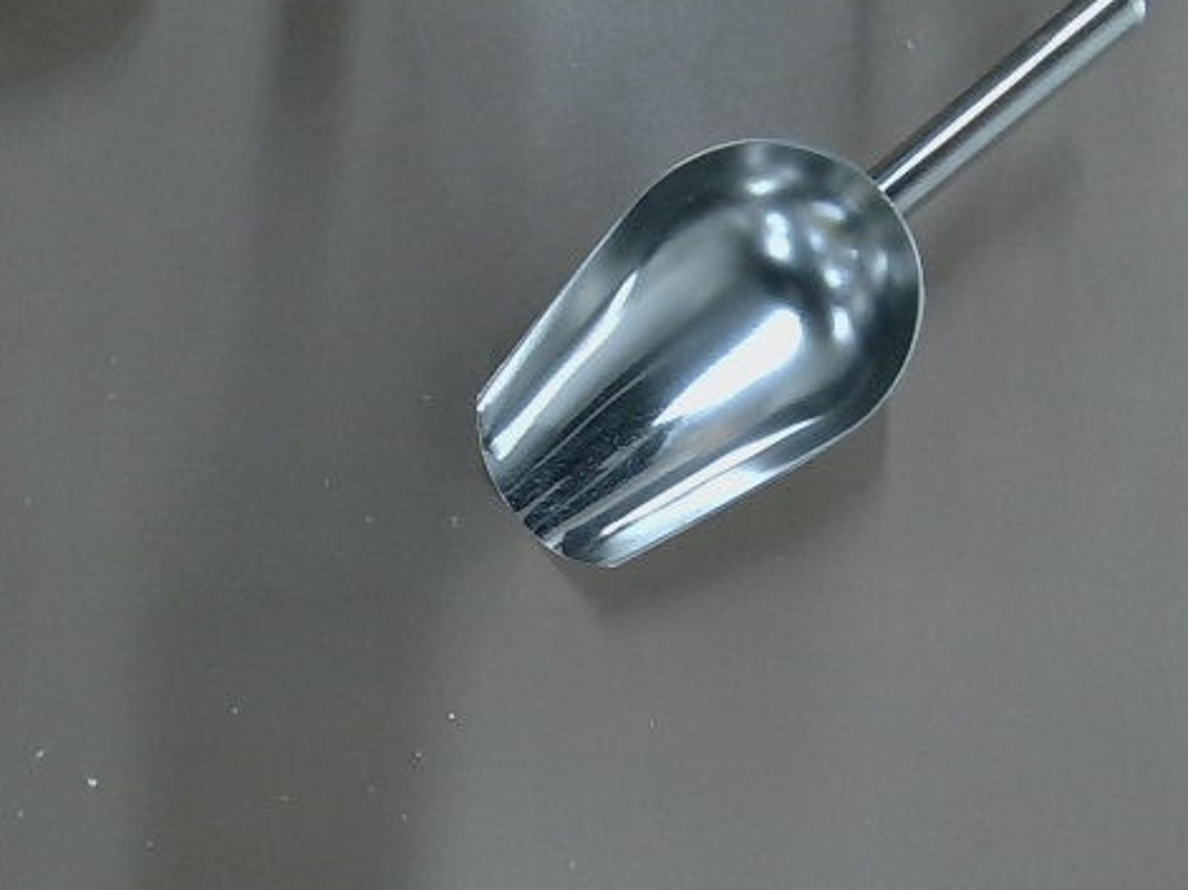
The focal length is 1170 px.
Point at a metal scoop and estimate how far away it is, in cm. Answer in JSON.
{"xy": [735, 323], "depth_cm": 35.8}
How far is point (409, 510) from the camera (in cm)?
38.1
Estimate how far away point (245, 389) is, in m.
0.385
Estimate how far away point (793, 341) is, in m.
0.357
